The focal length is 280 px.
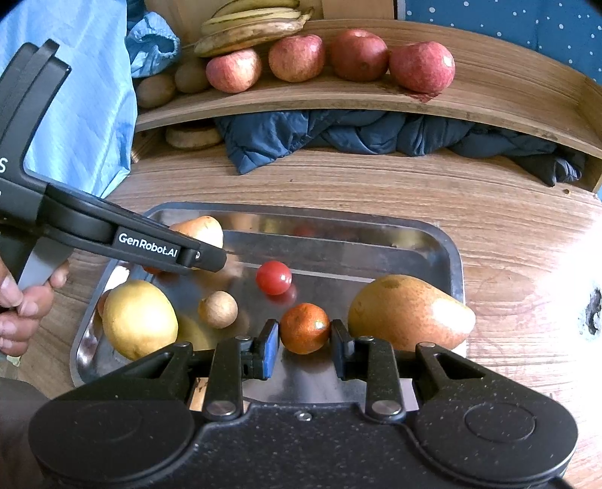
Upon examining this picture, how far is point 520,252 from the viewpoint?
0.629ft

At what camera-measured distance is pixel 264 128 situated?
27.6cm

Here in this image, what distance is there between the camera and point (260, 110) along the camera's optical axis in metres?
0.268

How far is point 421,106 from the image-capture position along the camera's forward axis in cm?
22.6

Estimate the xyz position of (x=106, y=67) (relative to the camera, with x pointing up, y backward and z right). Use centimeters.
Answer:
(24.9, -23.0, -25.8)

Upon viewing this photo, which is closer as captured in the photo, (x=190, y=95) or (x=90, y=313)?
(x=90, y=313)

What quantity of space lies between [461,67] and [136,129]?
1.430 ft

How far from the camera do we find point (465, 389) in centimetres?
5.7

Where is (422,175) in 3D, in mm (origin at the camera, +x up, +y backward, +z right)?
(85, -258, 119)

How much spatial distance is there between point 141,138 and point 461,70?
45.6 cm

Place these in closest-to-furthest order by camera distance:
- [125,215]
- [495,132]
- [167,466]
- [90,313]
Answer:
1. [167,466]
2. [125,215]
3. [90,313]
4. [495,132]

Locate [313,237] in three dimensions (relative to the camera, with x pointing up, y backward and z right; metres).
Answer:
(0.017, -0.226, 0.007)

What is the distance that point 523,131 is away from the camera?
203 millimetres

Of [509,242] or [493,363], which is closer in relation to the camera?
[493,363]

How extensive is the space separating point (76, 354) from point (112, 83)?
1.046 ft

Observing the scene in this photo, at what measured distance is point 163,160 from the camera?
343 mm

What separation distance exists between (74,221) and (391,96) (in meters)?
0.277

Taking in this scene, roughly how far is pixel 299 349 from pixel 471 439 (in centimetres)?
10.3

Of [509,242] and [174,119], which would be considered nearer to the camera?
[509,242]

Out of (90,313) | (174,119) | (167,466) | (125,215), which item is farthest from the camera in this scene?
(174,119)

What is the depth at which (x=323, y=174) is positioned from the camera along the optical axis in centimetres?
27.6

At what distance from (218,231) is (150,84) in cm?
27.7

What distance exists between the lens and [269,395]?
164mm
